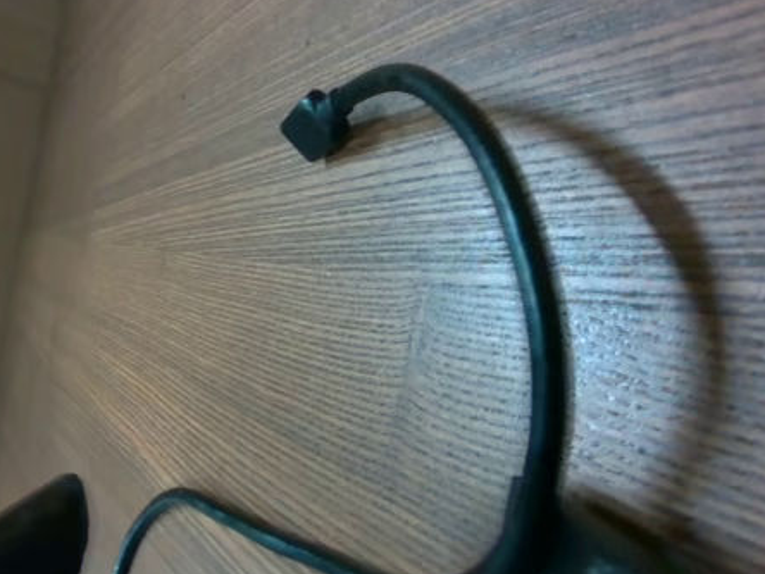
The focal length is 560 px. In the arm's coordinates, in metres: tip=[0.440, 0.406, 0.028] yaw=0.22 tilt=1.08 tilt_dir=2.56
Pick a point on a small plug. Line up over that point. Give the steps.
Small plug: pixel (314, 126)
Spot straight below the gripper: (448, 494)
Gap right in the picture ≈ -0.033 m
Gap up in the picture ≈ 0.097 m
Picture right, in the arm's axes = (cos(yaw), sin(yaw)) = (cos(0.22), sin(0.22)) = (0.976, 0.218)
Picture up, in the arm's axes = (-sin(yaw), cos(yaw)) = (-0.218, 0.976)
Move = gap right * picture right + gap up * picture up = -0.033 * (0.976, 0.218) + 0.097 * (-0.218, 0.976) = (-0.053, 0.087) m
Target = tip + move = (0.440, 0.406) + (-0.053, 0.087) = (0.387, 0.493) m
Length of the move = sqrt((-0.053)^2 + 0.087^2) = 0.102 m
Lined up already (within 0.02 m)? 0.102 >= 0.02, so no
